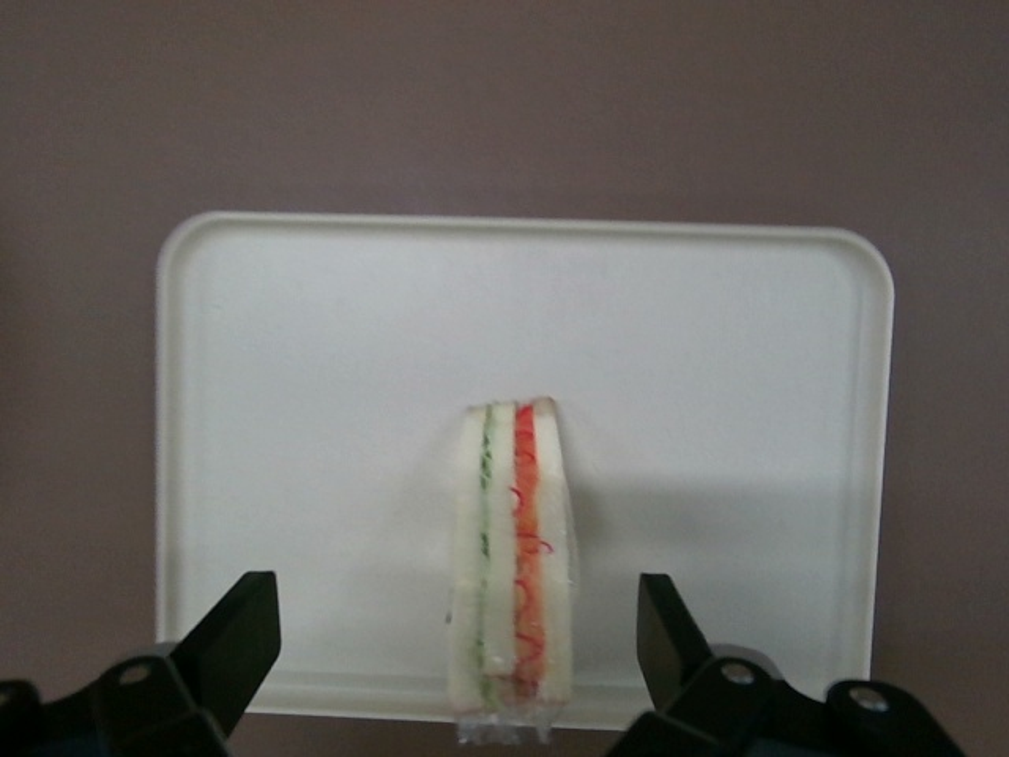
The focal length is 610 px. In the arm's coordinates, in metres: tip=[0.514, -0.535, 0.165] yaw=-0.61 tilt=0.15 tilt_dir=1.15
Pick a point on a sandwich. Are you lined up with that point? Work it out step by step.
Sandwich: at (513, 559)
Where the gripper would land: (488, 496)
Gap right in the image: about 0.012 m
Gap up in the image: about -0.022 m
Image right, in the arm's axes = (cos(yaw), sin(yaw)) = (cos(-0.61), sin(-0.61)) = (0.820, -0.573)
Image up, in the arm's axes = (-sin(yaw), cos(yaw)) = (0.573, 0.820)
Move = gap right * image right + gap up * image up = 0.012 * (0.820, -0.573) + (-0.022) * (0.573, 0.820) = (-0.003, -0.025) m
Target = tip + move = (0.514, -0.535) + (-0.003, -0.025) = (0.511, -0.560) m
Length of the move = sqrt((-0.003)^2 + (-0.025)^2) = 0.025 m
Lined up (within 0.02 m)? 0.025 >= 0.02, so no
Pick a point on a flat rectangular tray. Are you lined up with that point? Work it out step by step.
Flat rectangular tray: at (317, 396)
Where the gripper would land: (488, 496)
Gap right in the image: about -0.093 m
Gap up in the image: about 0.045 m
Image right, in the arm's axes = (cos(yaw), sin(yaw)) = (cos(-0.61), sin(-0.61)) = (0.820, -0.573)
Image up, in the arm's axes = (-sin(yaw), cos(yaw)) = (0.573, 0.820)
Move = gap right * image right + gap up * image up = -0.093 * (0.820, -0.573) + 0.045 * (0.573, 0.820) = (-0.050, 0.090) m
Target = tip + move = (0.514, -0.535) + (-0.050, 0.090) = (0.464, -0.445) m
Length of the move = sqrt((-0.050)^2 + 0.090^2) = 0.103 m
Lined up (within 0.02 m)? 0.103 >= 0.02, so no
